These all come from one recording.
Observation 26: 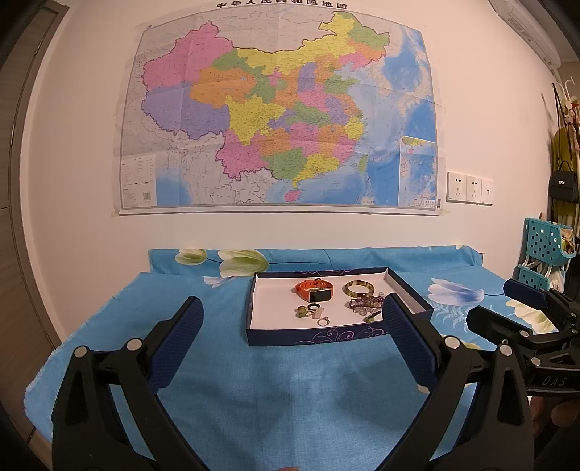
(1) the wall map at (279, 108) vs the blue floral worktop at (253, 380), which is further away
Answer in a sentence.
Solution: Seen from the camera, of the wall map at (279, 108) and the blue floral worktop at (253, 380) the further one is the wall map.
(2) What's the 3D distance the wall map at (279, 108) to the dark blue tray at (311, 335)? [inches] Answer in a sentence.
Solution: The segment joining the wall map at (279, 108) and the dark blue tray at (311, 335) has a length of 18.6 inches.
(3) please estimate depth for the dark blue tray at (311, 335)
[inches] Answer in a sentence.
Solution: In this image, the depth of the dark blue tray at (311, 335) is roughly 11.1 inches.
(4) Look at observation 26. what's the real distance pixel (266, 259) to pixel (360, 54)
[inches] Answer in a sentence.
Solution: The real-world distance between pixel (266, 259) and pixel (360, 54) is approximately 23.6 inches.
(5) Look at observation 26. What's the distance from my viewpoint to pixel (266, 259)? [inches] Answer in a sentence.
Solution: Pixel (266, 259) has a depth from the camera of 21.0 inches.
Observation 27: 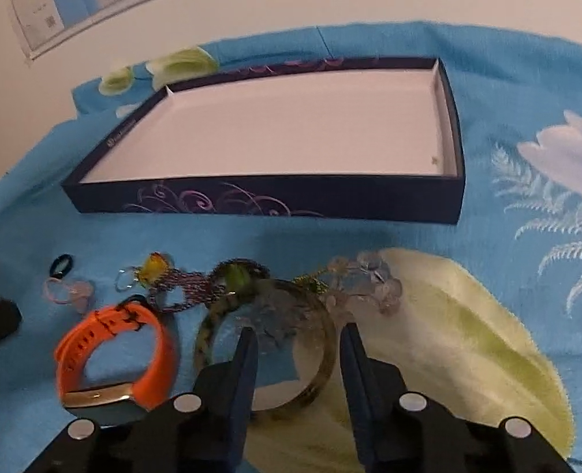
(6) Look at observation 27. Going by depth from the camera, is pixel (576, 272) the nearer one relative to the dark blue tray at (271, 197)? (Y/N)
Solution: Y
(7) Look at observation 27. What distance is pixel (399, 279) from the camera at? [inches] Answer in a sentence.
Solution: Pixel (399, 279) appears at a camera distance of 6.3 inches.
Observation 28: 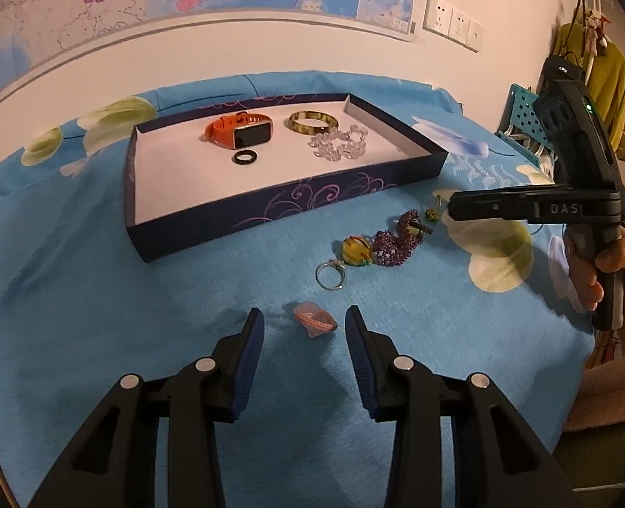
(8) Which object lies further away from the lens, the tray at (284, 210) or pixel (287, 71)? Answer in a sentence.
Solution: Of the tray at (284, 210) and pixel (287, 71), the one sitting further away is pixel (287, 71).
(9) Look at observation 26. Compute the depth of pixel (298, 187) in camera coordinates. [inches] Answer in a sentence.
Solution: Pixel (298, 187) has a depth from the camera of 20.4 inches.
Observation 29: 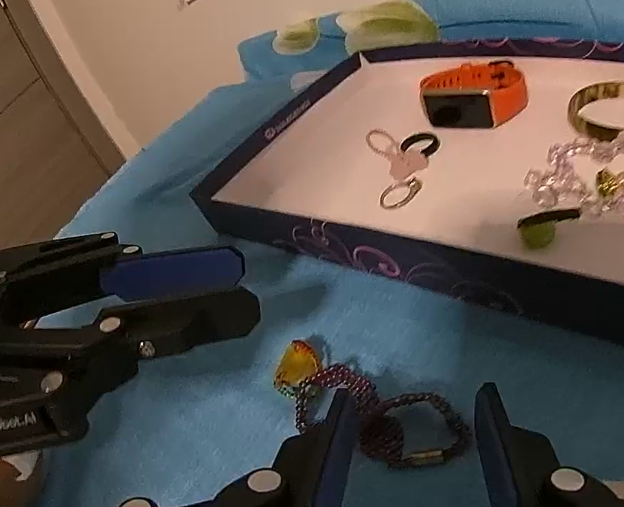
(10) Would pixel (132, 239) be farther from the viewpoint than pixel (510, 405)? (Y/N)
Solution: Y
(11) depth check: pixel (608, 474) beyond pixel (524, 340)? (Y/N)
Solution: N
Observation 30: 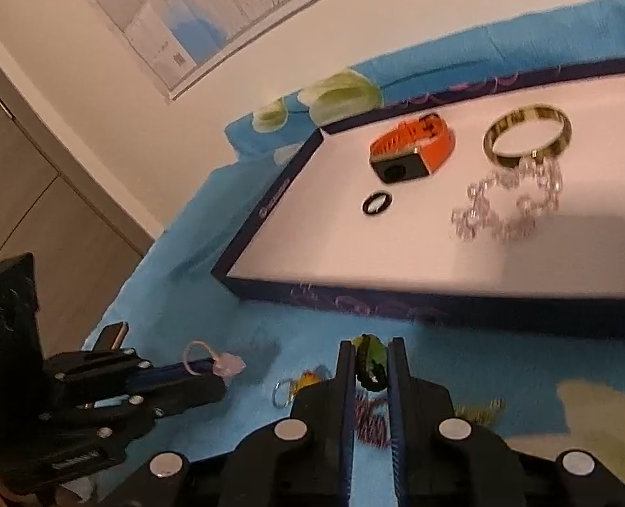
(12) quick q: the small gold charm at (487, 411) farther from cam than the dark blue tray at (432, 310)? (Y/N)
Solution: N
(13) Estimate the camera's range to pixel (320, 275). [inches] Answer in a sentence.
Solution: In this image, the depth of pixel (320, 275) is roughly 10.8 inches.
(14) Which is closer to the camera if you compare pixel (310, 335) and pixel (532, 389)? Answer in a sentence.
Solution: Looking at pixel (310, 335) and pixel (532, 389), what sits nearer the lens is pixel (532, 389).
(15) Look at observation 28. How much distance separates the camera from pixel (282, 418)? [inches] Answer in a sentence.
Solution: Pixel (282, 418) is at a depth of 4.1 inches.
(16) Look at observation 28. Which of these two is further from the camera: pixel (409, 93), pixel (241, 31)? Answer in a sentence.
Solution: Looking at pixel (409, 93) and pixel (241, 31), the one further back is pixel (409, 93).
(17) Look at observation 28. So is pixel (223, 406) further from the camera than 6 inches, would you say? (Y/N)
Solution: N
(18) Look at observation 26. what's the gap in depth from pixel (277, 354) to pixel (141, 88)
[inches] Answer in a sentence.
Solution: The extra depth of pixel (141, 88) over pixel (277, 354) is 6.1 inches.
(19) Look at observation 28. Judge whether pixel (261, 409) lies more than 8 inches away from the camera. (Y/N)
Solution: N
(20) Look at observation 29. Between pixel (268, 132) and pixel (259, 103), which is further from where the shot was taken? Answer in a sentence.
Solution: Between pixel (259, 103) and pixel (268, 132), the greater distance from the camera belongs to pixel (259, 103).
